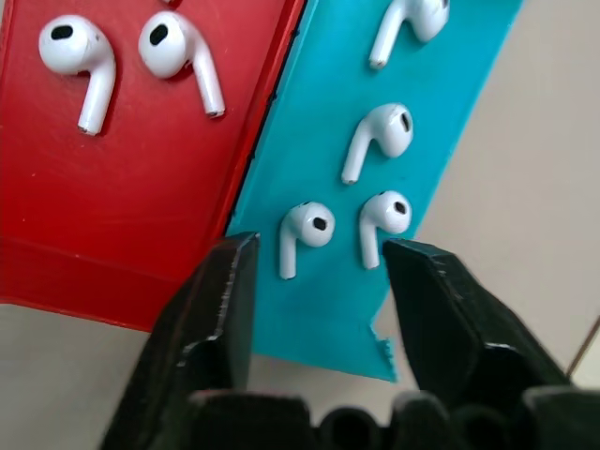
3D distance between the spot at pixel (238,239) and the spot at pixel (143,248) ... 4.1 cm
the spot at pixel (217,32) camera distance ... 10.9 cm
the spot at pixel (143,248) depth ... 12.3 cm
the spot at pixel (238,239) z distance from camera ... 10.3 cm
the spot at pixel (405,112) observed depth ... 11.9 cm
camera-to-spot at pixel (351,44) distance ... 11.8 cm
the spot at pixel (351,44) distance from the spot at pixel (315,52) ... 1.2 cm
